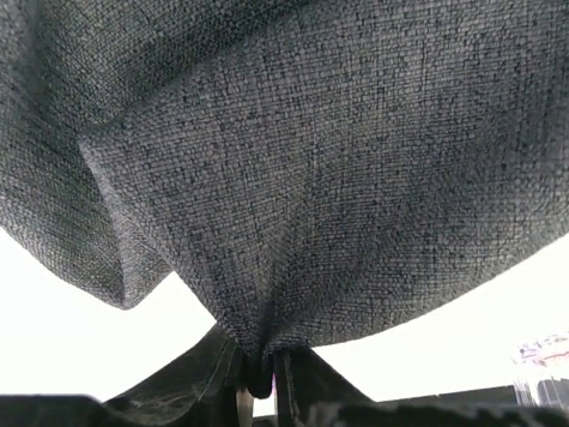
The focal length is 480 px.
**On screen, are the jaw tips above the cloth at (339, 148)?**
no

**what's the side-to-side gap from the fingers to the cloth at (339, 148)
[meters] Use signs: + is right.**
0.02

